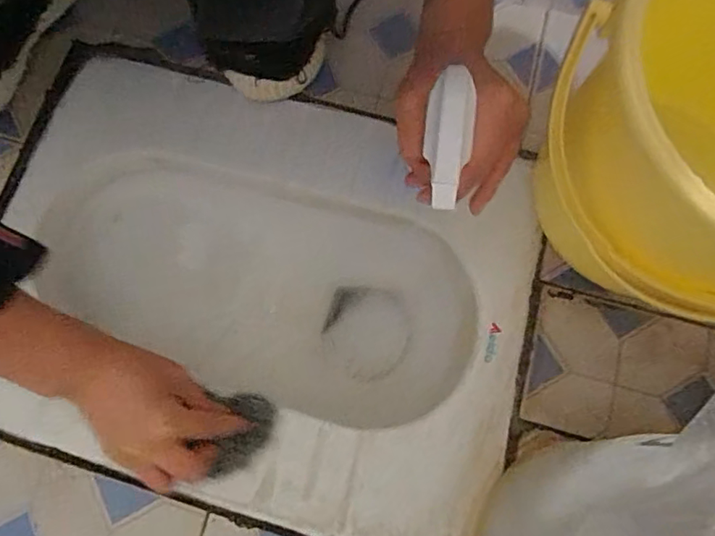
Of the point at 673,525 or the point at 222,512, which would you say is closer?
the point at 673,525

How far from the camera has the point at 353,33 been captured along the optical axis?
0.558 meters

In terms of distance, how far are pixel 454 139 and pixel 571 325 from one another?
26.5 cm

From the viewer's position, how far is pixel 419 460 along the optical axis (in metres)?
0.490

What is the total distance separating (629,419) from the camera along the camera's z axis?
495 mm

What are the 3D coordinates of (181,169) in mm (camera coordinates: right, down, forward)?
(-190, -106, 563)

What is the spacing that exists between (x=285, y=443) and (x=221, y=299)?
0.584ft

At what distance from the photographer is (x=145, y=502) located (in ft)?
1.532

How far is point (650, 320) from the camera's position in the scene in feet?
1.684

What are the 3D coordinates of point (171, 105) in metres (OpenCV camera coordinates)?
(-0.203, -0.177, 0.563)

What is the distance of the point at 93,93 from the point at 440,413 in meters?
0.478

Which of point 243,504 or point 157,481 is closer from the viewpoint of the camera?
point 157,481

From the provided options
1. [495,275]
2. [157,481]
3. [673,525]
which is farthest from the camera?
[495,275]

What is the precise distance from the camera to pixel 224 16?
0.501 m

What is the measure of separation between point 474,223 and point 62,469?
0.434 m

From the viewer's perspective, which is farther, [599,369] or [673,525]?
[599,369]

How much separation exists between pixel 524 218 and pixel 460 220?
6.0 cm

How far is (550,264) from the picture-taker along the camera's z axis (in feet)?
1.754

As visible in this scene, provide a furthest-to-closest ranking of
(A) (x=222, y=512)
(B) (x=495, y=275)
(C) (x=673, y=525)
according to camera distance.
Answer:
(B) (x=495, y=275) > (A) (x=222, y=512) > (C) (x=673, y=525)

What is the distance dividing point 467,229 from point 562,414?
18.2 cm

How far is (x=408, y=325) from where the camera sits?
647mm

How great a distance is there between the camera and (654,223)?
1.327 ft

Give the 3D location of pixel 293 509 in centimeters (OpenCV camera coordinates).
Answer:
(-5.6, 20.6, 47.3)
